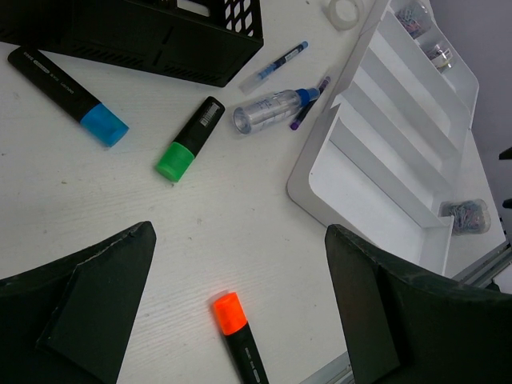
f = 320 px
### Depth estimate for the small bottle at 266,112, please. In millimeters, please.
354 mm.

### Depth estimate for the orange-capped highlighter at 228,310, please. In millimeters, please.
306 mm.

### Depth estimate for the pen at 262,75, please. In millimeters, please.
389 mm.

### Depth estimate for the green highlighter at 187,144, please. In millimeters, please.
312 mm.

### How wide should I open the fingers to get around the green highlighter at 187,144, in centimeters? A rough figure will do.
3 cm.

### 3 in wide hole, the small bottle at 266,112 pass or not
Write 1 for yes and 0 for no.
1

